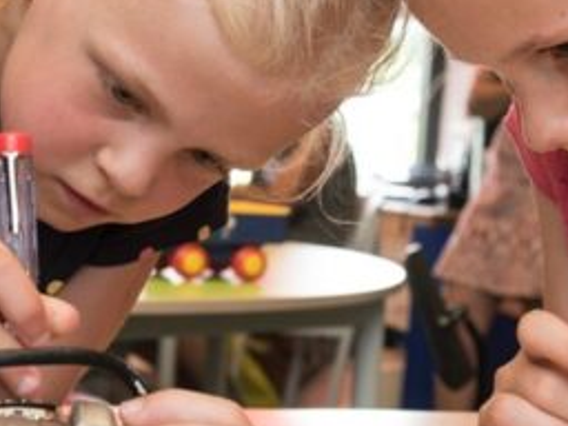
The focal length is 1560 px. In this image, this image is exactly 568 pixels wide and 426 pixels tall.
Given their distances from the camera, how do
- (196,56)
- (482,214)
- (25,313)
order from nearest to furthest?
(25,313) → (196,56) → (482,214)

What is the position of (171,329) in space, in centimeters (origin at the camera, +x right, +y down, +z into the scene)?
(-18, 18, 244)

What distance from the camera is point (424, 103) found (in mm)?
7108

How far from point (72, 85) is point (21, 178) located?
16cm

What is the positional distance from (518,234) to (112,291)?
248 cm

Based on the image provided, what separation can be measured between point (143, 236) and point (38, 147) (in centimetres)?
28

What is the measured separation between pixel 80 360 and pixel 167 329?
182 centimetres

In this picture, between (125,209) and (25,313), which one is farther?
(125,209)

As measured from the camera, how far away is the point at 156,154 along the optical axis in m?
0.91

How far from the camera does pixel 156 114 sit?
35.5 inches

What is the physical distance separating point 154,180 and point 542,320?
0.91 feet

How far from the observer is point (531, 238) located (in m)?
3.59

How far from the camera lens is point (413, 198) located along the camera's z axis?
6.46 metres

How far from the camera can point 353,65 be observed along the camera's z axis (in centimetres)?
94

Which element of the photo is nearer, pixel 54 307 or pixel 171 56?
pixel 54 307

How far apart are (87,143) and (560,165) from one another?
0.98ft

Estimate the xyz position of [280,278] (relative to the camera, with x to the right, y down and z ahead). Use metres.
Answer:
(-0.01, 0.11, 2.73)

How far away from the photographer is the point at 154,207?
1.00 meters

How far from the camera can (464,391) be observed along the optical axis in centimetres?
353

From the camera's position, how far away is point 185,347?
3.83m

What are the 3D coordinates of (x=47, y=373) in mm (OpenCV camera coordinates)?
(-144, 98, 938)

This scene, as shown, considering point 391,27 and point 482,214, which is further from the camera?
point 482,214

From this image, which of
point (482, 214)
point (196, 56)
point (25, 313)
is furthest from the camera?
point (482, 214)
